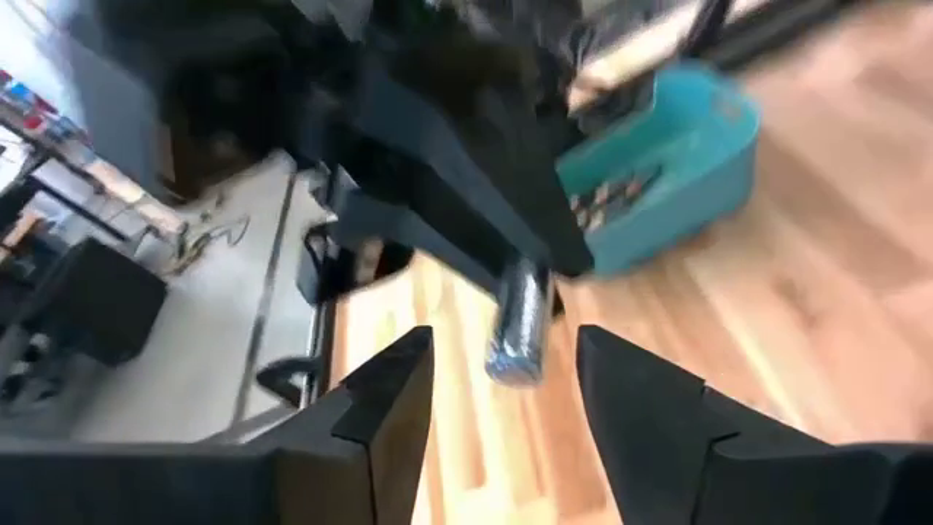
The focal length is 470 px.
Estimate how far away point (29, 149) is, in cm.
344.6
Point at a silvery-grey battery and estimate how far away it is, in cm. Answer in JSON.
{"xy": [526, 289], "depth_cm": 12.2}
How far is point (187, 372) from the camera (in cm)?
250.9
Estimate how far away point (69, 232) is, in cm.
354.3
